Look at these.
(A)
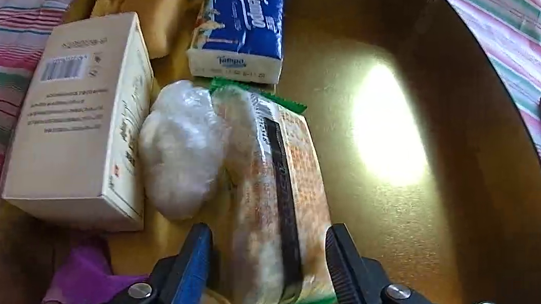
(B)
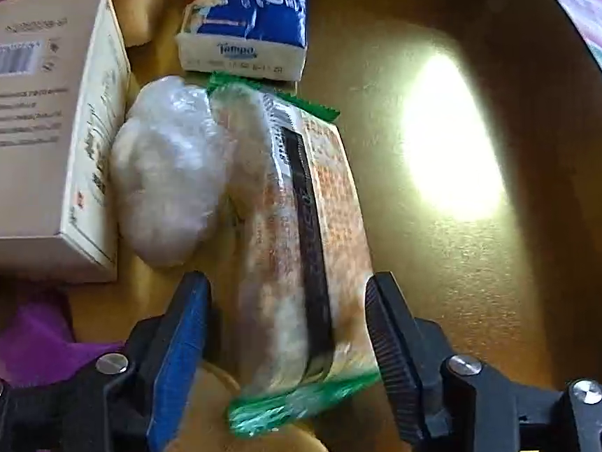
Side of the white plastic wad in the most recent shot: left.
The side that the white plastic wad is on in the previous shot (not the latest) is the left.
